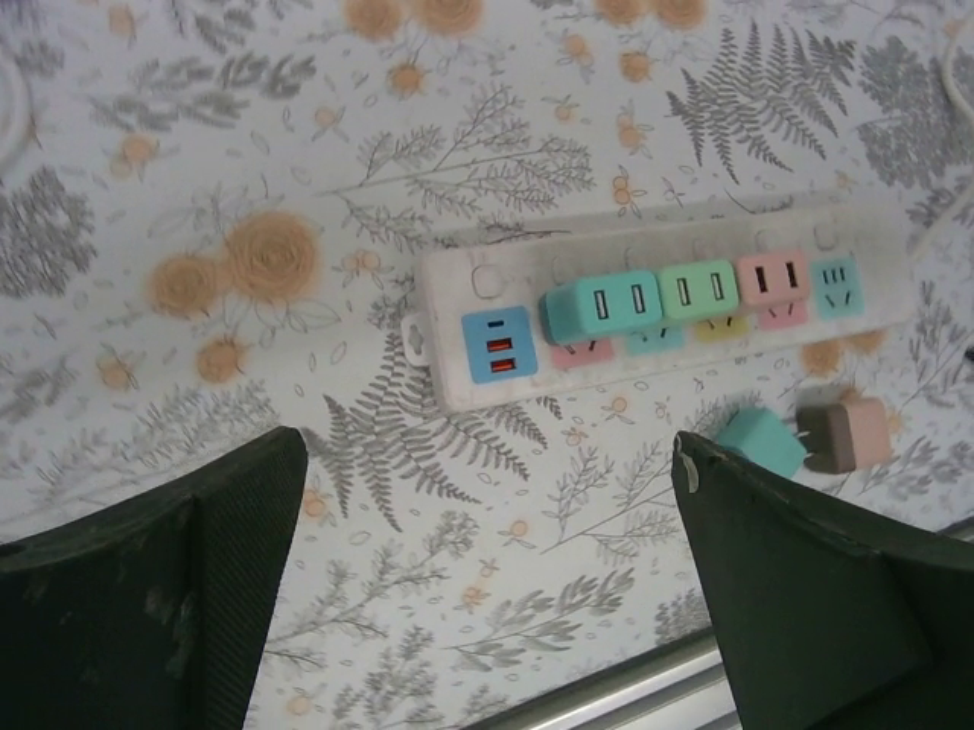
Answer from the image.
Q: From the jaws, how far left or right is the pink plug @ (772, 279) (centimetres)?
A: Right by 13.4cm.
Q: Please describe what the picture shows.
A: Two dark gripper fingers are positioned above a botanical-patterned surface on which a white power strip holds three coloured plugs, with two more plugs lying loose nearby.
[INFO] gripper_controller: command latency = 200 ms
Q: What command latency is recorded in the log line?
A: 200 ms
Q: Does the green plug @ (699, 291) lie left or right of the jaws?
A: Right.
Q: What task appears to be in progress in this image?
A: Inserting plugs into a socket strip
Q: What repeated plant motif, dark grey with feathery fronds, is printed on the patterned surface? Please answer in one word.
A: Fern
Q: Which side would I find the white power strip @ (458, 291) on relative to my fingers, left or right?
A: Left.
